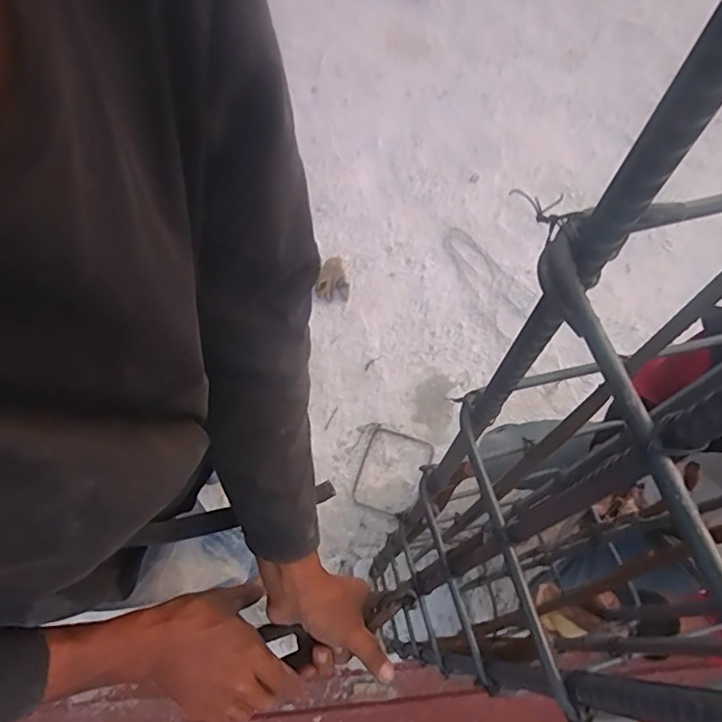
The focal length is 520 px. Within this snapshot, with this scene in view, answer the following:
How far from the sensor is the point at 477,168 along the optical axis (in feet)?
5.852

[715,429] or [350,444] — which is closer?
[715,429]

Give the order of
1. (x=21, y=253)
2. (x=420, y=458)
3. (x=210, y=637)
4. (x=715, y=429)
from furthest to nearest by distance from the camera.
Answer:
(x=420, y=458)
(x=210, y=637)
(x=21, y=253)
(x=715, y=429)

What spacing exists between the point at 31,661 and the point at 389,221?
1.517 m

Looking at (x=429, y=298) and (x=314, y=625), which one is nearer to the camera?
(x=314, y=625)

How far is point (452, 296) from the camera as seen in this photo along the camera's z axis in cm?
160.0

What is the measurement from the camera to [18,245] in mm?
192

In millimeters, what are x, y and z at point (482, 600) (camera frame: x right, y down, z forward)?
(267, 528, 1156)

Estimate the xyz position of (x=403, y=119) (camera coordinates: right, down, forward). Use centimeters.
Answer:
(15.8, -90.2, 195.6)

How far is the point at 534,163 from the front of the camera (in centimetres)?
185.6

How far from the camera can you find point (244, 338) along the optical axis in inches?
15.66

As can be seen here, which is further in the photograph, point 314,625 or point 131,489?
point 314,625

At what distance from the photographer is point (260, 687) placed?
0.487 metres

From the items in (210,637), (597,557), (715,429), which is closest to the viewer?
(715,429)

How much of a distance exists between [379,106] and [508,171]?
0.550 metres

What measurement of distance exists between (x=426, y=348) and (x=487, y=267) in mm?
335

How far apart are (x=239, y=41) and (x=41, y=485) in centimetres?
22.5

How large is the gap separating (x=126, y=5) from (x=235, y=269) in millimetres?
169

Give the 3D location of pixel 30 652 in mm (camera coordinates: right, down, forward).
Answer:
(-260, 229, 413)

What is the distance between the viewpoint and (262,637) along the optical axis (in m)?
0.498

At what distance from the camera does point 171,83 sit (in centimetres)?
24.0

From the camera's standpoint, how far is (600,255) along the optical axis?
0.173 metres

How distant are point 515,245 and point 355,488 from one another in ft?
3.311
